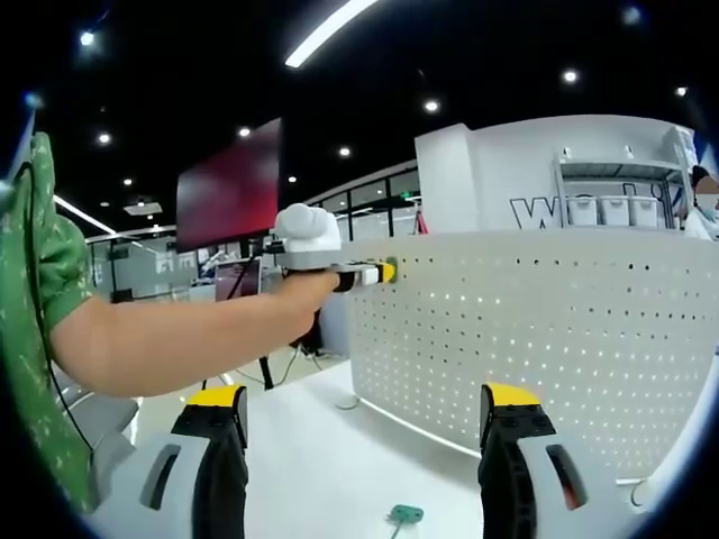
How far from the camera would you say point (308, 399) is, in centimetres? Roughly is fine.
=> 53 cm.
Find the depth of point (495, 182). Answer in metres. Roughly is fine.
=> 2.26 m.
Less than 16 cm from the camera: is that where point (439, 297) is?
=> No.
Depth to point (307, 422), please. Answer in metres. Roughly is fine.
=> 0.44 m.
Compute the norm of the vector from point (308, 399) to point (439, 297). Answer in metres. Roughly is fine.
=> 0.42 m.
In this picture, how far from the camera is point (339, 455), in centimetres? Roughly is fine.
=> 34 cm.
